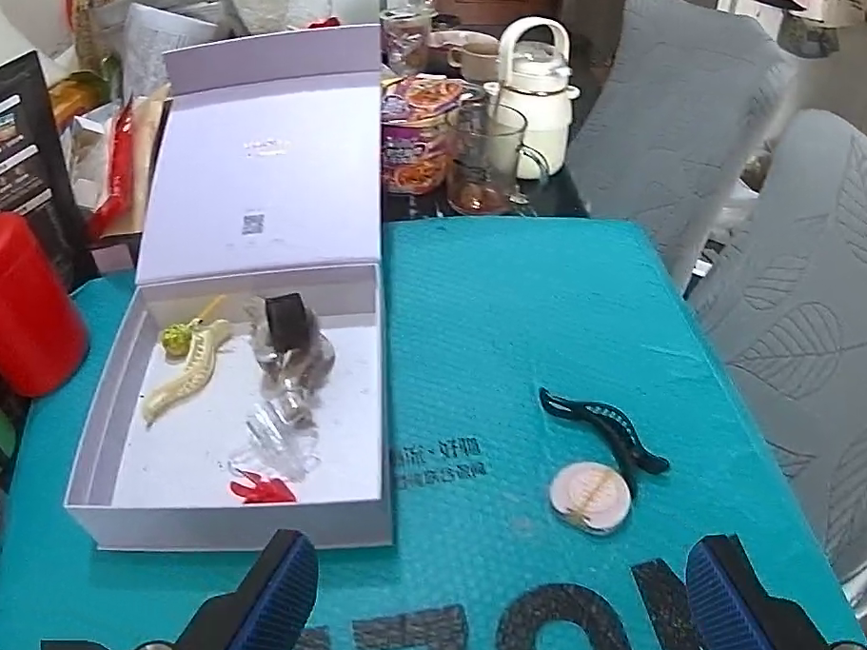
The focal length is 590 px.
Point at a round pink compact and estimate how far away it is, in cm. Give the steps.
Position in the image: (591, 496)
Edge pixels: (554, 477), (628, 514)
Size in pixels = sqrt((628 - 554)^2 + (514 - 477)^2) = 83 px
Physical size ≈ 5.7 cm
Depth = focal length * physical size / size in pixels = 590 * 5.7 / 83 = 40.5 cm
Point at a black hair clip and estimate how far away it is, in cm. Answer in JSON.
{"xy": [599, 426], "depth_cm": 42.8}
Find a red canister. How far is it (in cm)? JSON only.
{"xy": [14, 307], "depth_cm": 35.7}
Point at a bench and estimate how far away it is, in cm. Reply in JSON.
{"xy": [499, 307], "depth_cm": 51.1}
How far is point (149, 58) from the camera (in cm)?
51.9
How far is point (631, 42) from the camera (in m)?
0.880
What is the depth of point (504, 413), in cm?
44.3
